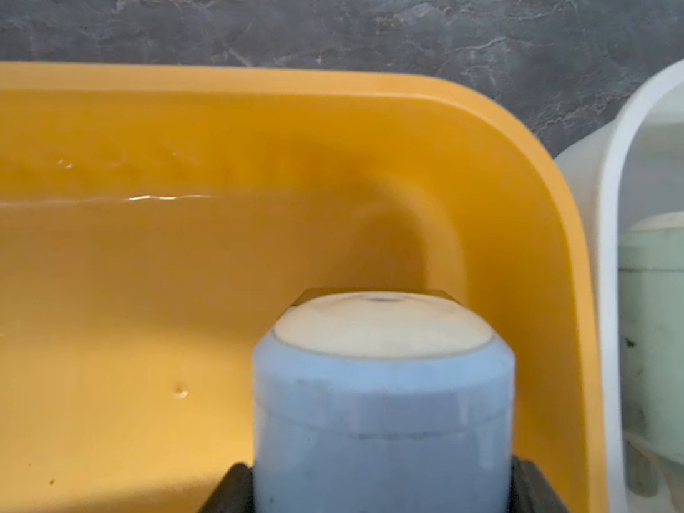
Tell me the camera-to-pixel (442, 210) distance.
The camera is 6.5 in from pixel (442, 210).
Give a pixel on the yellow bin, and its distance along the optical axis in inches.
(160, 80), 4.1 in
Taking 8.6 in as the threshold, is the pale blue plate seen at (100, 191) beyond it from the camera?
I can't answer that: there isn't a pale blue plate in the photo.
